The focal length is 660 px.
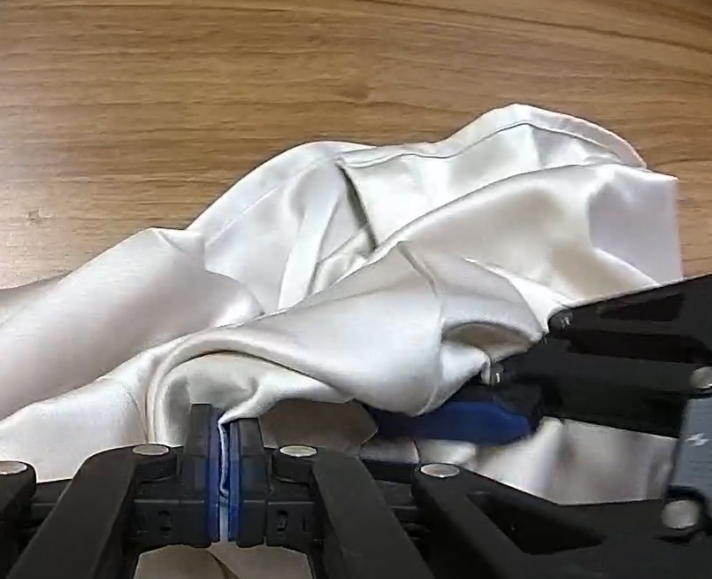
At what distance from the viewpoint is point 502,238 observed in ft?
0.815

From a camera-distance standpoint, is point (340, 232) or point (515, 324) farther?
point (340, 232)

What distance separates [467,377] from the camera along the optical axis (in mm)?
184

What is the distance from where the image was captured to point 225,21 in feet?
0.865

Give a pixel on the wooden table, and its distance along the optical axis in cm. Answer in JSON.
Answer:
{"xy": [330, 21], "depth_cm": 28.8}

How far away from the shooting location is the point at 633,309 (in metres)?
0.179

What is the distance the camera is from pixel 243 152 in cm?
24.7

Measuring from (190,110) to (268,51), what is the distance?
0.049 m

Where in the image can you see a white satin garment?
[418,243]

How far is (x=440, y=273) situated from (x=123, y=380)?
9.1cm

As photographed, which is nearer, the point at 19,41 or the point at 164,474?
the point at 164,474

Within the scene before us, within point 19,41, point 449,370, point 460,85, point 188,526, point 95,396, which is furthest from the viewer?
point 460,85

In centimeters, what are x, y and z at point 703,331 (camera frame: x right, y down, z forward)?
(9.4, 1.2, 15.8)

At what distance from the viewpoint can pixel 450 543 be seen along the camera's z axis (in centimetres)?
8.3

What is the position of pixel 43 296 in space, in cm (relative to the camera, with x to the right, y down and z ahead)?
(-8.1, 0.2, 15.8)

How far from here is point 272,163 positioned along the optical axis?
0.247 m

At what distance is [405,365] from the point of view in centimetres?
15.7

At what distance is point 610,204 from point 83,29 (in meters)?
0.228

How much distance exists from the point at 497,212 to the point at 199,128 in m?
0.119
